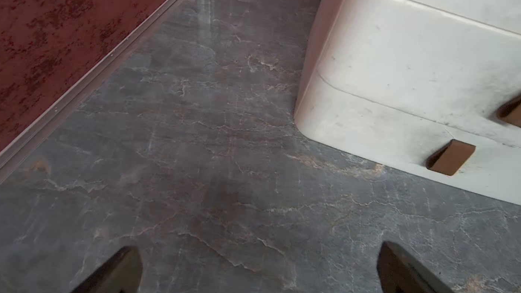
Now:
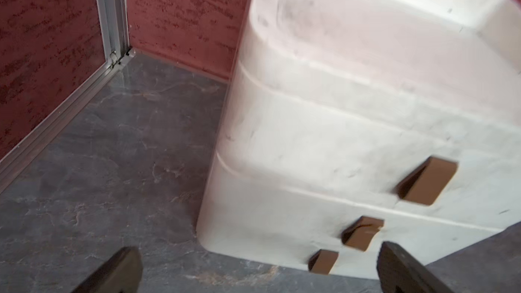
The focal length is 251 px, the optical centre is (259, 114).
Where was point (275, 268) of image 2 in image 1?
[380, 166]
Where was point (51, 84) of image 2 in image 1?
out of view
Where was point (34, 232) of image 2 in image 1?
[148, 95]
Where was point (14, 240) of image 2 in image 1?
[133, 98]
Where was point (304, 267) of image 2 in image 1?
[417, 168]
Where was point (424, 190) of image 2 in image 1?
out of view
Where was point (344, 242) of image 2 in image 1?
[504, 116]
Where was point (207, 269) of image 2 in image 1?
[307, 153]
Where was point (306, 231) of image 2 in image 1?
[446, 102]
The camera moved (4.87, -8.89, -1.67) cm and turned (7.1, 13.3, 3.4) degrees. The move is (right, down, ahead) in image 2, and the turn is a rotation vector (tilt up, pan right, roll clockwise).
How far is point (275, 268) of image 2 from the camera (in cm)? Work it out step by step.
Same point in image 1: (380, 166)
Lens distortion: small, but non-square pixels can throw off triangulation
Depth by eye ≈ 29.1 cm
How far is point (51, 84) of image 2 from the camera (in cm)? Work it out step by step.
Same point in image 1: out of view, so can't triangulate
Depth by eye ≈ 37.7 cm
